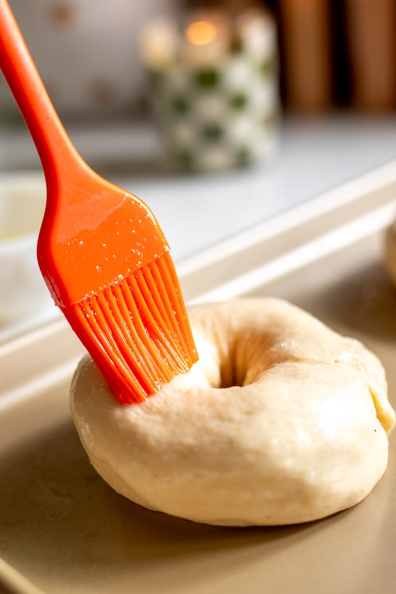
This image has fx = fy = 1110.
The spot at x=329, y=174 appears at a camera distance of 70.3 cm.
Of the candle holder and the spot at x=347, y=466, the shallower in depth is the spot at x=347, y=466.
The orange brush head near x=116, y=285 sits 38.1 cm from the camera.
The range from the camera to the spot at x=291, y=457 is 36.6 cm.
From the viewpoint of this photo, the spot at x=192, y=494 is 36.9 cm away.
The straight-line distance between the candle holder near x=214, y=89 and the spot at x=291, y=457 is 34.4 cm.
